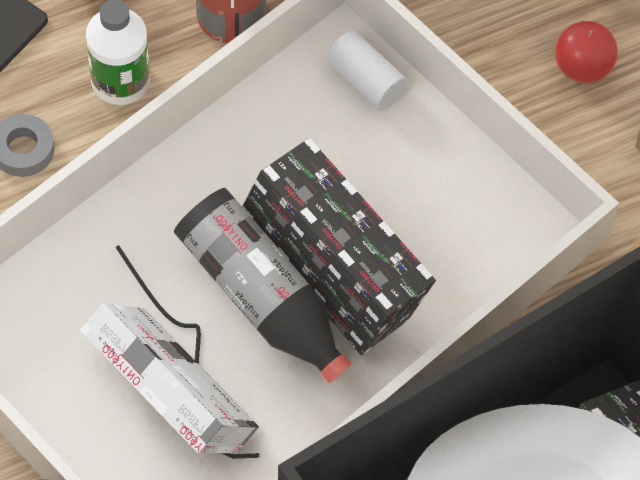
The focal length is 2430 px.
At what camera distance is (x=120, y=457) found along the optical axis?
2.366m

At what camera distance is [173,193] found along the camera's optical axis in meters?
2.503

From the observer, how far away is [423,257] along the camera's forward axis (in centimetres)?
247.6

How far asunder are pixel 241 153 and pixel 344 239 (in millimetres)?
239

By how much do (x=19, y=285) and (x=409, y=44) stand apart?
48.1 centimetres

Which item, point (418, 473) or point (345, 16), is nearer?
point (418, 473)

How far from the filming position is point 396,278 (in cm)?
232.8

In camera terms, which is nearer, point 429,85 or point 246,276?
point 246,276

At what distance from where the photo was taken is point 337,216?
2342 mm

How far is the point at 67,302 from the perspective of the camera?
244.3cm

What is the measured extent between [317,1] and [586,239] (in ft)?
1.279

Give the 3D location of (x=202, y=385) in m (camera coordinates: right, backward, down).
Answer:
(-0.113, -2.342, 0.140)

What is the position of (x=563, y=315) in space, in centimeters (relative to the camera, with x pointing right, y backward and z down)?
(22.4, -223.8, 6.9)

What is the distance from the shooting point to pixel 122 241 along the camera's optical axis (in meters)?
2.476

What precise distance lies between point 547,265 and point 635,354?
0.125 metres

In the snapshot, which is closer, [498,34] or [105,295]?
[105,295]

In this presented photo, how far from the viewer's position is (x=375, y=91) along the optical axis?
2526 millimetres
